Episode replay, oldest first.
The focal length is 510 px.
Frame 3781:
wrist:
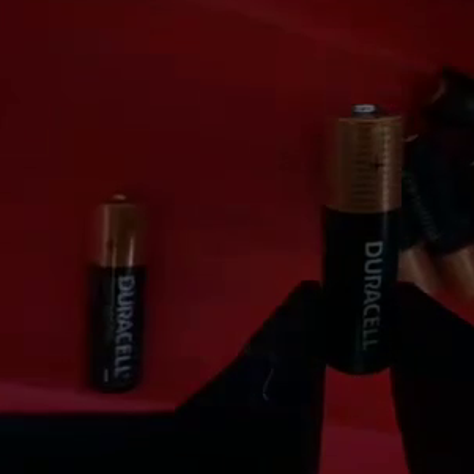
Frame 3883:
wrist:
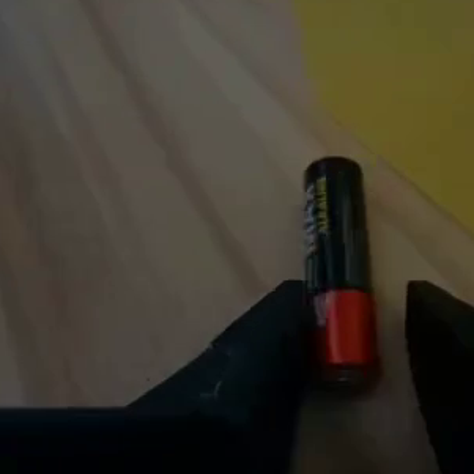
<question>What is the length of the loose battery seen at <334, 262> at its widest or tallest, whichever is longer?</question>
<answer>5.0 centimetres</answer>
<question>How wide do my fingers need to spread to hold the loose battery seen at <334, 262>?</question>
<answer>1.3 centimetres</answer>
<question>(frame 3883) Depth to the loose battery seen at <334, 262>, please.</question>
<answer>10.1 centimetres</answer>
